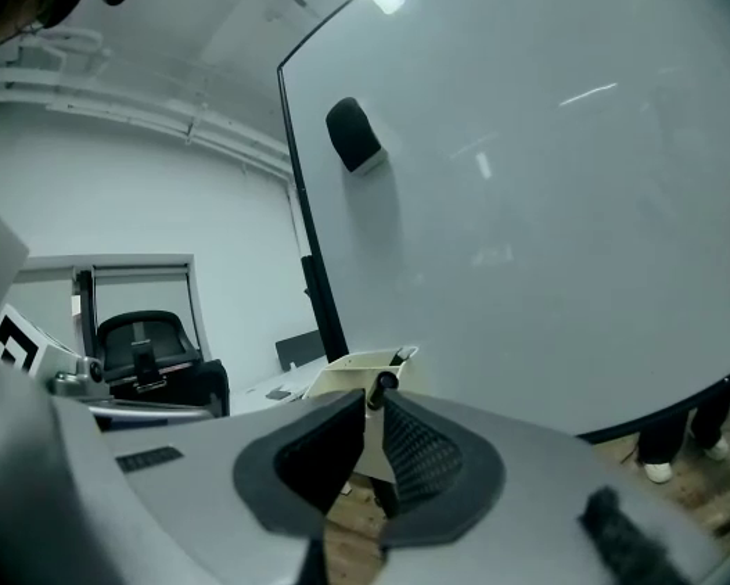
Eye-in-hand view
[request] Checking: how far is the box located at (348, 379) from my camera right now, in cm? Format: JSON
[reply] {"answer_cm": 24.1}
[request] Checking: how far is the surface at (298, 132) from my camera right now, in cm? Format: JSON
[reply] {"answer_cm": 33.2}
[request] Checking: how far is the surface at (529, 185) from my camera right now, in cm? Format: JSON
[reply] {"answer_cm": 15.2}
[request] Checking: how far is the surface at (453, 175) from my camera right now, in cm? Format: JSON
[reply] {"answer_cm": 19.3}
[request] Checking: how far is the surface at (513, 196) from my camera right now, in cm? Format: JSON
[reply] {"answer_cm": 16.2}
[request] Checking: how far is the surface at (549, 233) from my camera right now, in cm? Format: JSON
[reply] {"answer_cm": 14.8}
